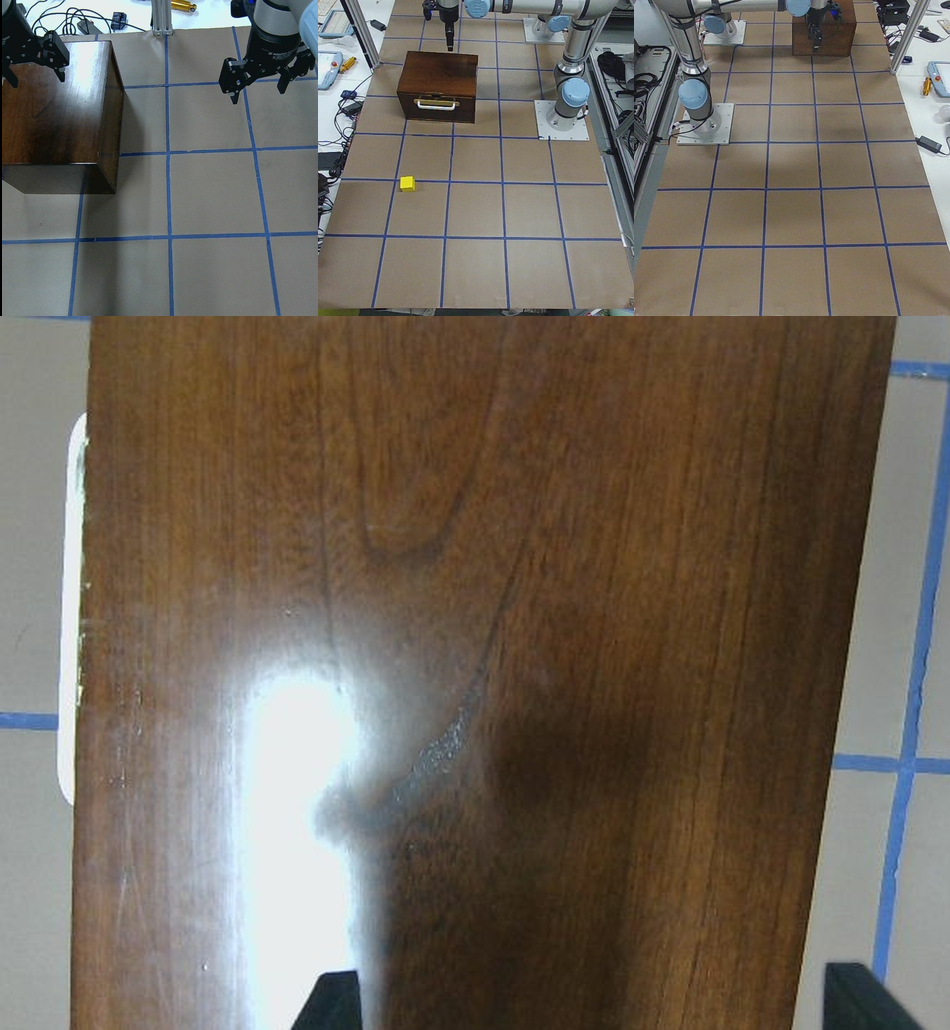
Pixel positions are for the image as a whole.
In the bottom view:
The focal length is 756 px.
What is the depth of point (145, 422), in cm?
24.1
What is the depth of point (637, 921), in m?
0.266
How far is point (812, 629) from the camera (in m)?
0.255
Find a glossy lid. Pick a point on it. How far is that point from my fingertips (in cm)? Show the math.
Where the fingertips would meet: pixel (585, 983), depth ≈ 16.0 cm
Glossy lid: pixel (492, 693), depth ≈ 25.5 cm
Ahead = object depth - fingertip depth = 25.5 - 16.0 = 9.5 cm
Right of the fingertips ≈ -2.4 cm
Down from the fingertips ≈ -6.3 cm
Distance = sqrt(ahead^2 + right^2 + down^2) = sqrt(9.5^2 + (-2.4)^2 + (-6.3)^2) = 11.6 cm
